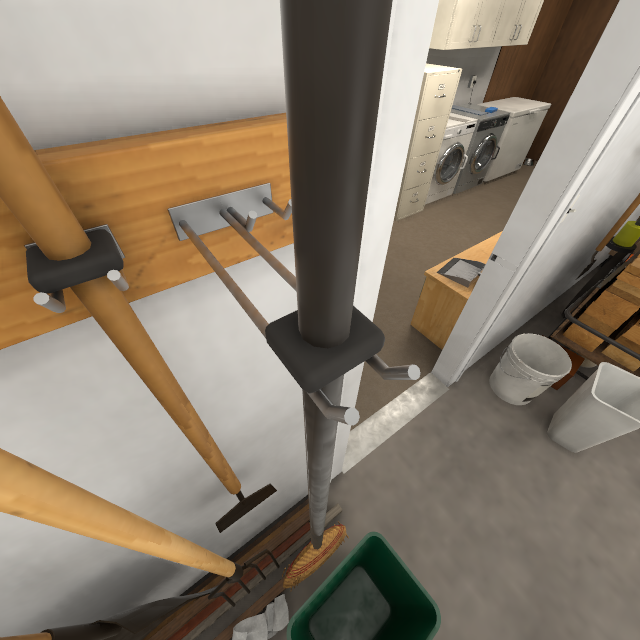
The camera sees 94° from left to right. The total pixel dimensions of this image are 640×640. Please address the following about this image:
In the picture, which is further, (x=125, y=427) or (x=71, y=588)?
(x=71, y=588)

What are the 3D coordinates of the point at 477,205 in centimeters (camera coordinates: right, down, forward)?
(196.9, -143.1, 371.2)

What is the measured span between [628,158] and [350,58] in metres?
1.842

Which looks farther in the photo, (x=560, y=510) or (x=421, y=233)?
(x=421, y=233)

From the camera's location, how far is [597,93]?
85.7 cm

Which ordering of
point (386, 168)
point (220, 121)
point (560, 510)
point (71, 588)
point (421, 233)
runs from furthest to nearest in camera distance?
point (421, 233), point (560, 510), point (71, 588), point (386, 168), point (220, 121)

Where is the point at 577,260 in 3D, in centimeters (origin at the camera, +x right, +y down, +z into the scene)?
(174.5, -40.3, 201.2)

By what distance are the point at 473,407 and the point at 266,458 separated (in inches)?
57.07

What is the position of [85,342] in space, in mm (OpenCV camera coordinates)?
(-278, 27, 352)

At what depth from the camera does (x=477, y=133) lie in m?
3.400

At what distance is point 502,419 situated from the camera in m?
1.773

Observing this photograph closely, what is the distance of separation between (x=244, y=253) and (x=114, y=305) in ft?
0.500

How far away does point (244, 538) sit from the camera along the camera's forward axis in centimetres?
128.6

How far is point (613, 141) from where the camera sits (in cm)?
101.1

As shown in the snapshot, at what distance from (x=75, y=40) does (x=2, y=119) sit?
10.5 cm

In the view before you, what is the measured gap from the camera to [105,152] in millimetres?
232

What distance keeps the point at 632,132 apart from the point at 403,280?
167.0 cm

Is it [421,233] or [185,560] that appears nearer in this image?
[185,560]

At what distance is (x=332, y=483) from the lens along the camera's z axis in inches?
59.93

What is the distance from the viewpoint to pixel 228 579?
791mm

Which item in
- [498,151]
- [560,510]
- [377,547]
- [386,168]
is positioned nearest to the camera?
[386,168]

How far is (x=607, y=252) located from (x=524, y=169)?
2.605 metres

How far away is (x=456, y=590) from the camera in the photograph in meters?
1.248
